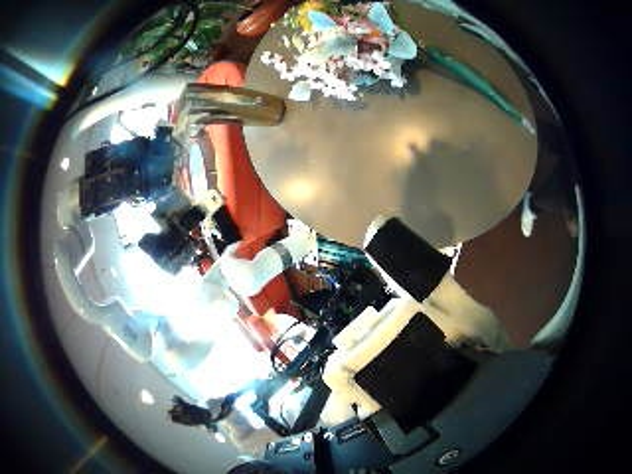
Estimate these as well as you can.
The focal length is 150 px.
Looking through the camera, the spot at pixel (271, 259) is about 43.5 centimeters away.
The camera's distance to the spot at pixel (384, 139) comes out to 25.3 centimeters.
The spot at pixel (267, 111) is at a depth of 31.1 centimeters.
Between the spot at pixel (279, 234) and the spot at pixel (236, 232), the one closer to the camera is the spot at pixel (236, 232).
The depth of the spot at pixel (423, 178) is 23.8 centimeters.
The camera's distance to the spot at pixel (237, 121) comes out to 29.7 centimeters.
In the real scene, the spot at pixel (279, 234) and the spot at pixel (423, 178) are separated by 166.1 centimeters, point to point.
